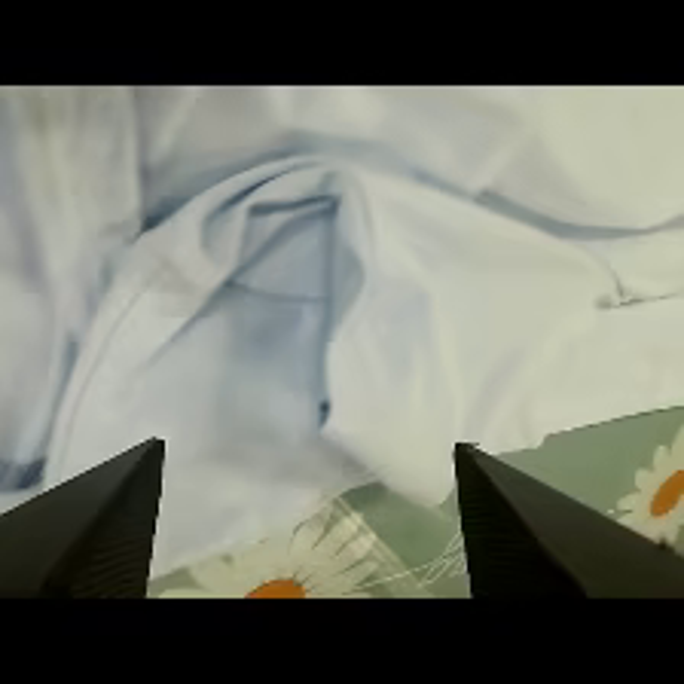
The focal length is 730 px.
the point at 297,398 vs the point at 566,261 nearer camera	The point at 297,398.
the point at 386,312 z-depth	29.2 centimeters.
depth reading for the point at 29,474	24.2 centimeters.
the point at 316,490 depth value	31.8 centimeters.
distance between the point at 29,474 and the point at 254,453	8.5 centimeters.
the point at 254,377 camera distance	27.2 centimeters.
